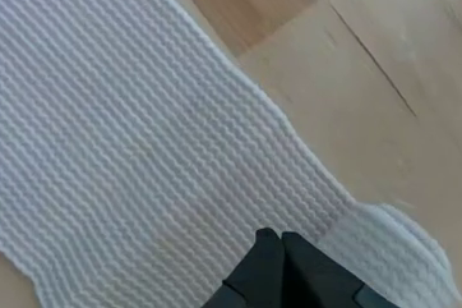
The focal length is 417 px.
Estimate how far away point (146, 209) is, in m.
0.14
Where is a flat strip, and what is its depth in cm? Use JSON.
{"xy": [101, 119], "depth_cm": 14.4}
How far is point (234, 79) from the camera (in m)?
0.15
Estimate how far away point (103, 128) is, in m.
0.14
